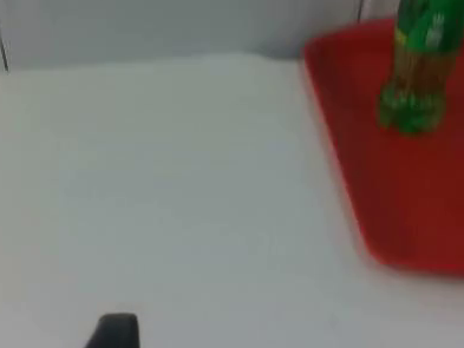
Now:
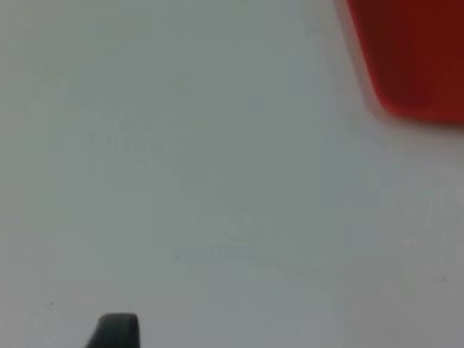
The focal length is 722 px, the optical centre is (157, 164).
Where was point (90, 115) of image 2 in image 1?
[98, 259]
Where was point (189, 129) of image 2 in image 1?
[191, 276]
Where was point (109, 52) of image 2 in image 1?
[117, 200]
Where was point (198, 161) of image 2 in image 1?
[200, 307]
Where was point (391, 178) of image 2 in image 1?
[384, 331]
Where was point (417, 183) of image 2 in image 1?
[408, 336]
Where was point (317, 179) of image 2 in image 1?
[313, 330]
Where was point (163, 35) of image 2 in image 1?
[168, 185]
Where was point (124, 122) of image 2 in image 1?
[130, 267]
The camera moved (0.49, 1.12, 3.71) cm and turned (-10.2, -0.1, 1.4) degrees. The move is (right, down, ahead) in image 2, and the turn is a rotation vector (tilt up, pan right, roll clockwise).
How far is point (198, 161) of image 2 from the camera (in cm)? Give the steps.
Same point in image 1: (200, 307)
Lens distortion: small
Corrected for the turn = (200, 307) rotated by (10.2, 0.1, -1.4) degrees = (202, 176)
Shift in y = 176 − 161 = 15 px
Pixels from centre = 176 − 164 = 12 px
Depth = (focal length × move down − pixels from centre × move ahead) / shift = (722 × 1.12 − 12 × 3.71) / 15 = (808.64 − 44.52) / 15 = 764.12 / 15 = 50.9 cm
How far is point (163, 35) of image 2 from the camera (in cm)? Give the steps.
Same point in image 1: (168, 185)
Lens distortion: small
Corrected for the turn = (168, 185) rotated by (10.2, 0.1, -1.4) degrees = (168, 55)
Shift in y = 55 − 35 = 20 px
Pixels from centre = 55 − 164 = -109 px
Depth = (focal length × move down − pixels from centre × move ahead) / shift = (722 × 1.12 − (-109) × 3.71) / 20 = (808.64 − (-404.39)) / 20 = 1213.03 / 20 = 60.7 cm
